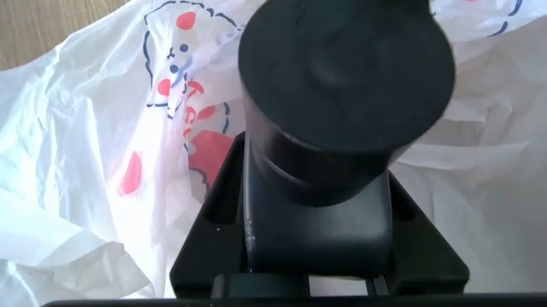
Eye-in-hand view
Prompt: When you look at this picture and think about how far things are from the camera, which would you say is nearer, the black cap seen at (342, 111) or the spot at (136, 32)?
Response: The black cap seen at (342, 111) is in front.

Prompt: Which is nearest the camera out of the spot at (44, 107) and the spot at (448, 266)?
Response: The spot at (448, 266) is closer.

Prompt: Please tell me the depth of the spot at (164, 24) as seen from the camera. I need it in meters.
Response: I'd say 0.137 metres.

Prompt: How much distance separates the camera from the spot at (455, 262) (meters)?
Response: 0.070 metres or so.

